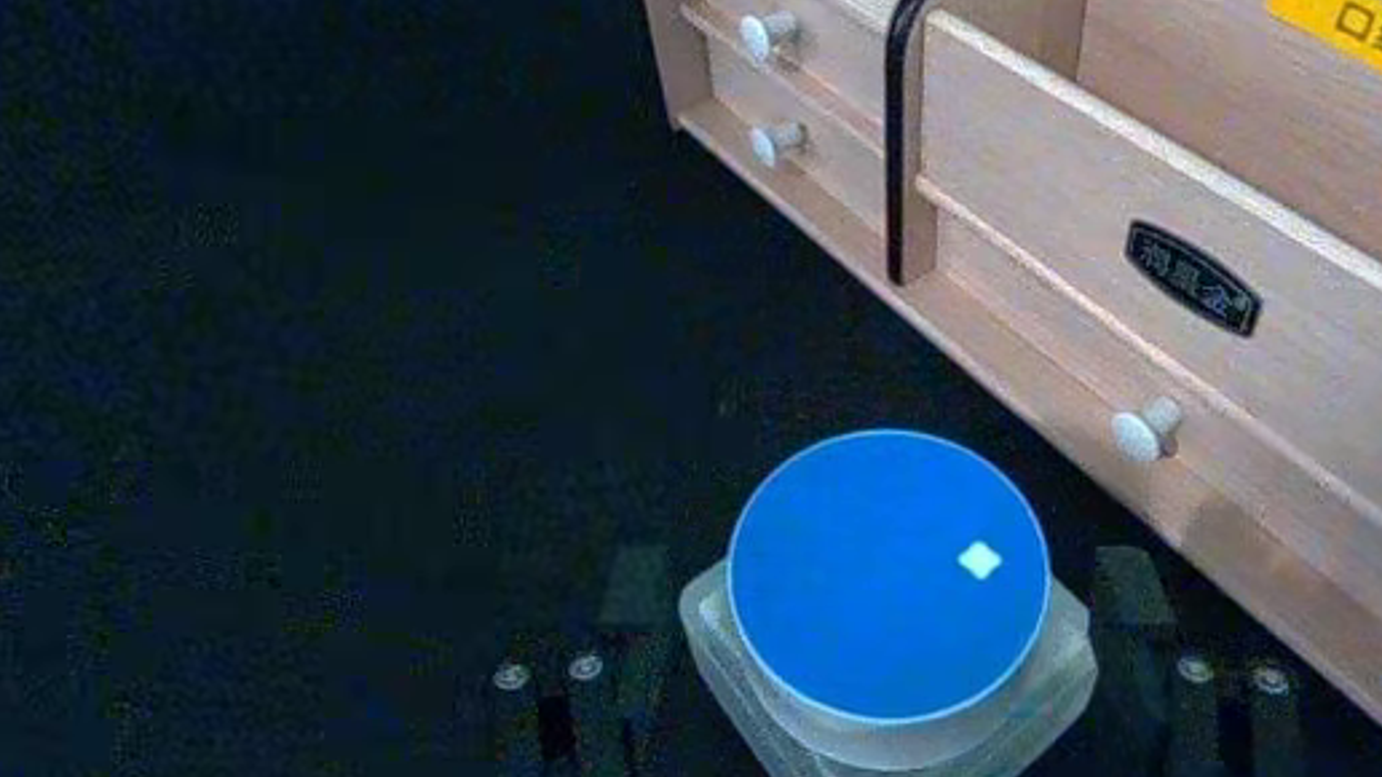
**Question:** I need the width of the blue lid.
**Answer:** ~52 mm

